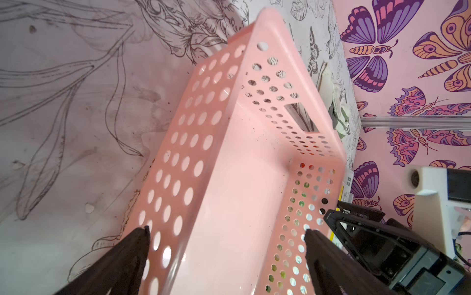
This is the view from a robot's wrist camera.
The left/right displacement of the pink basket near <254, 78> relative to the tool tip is 2.3 centimeters to the right.
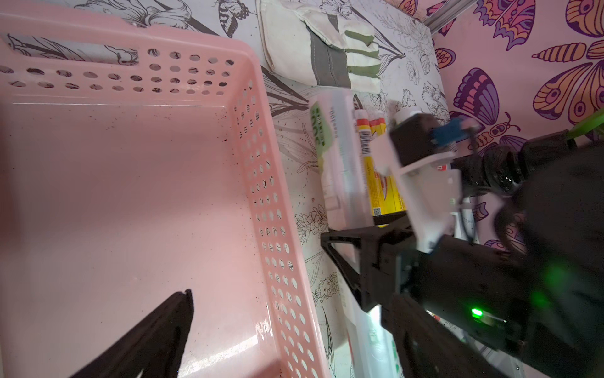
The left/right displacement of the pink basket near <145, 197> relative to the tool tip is 13.7 centimeters to the left.
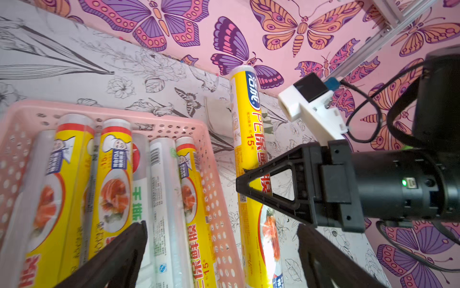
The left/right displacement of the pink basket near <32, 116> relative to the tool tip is 23.6 centimeters to the left.
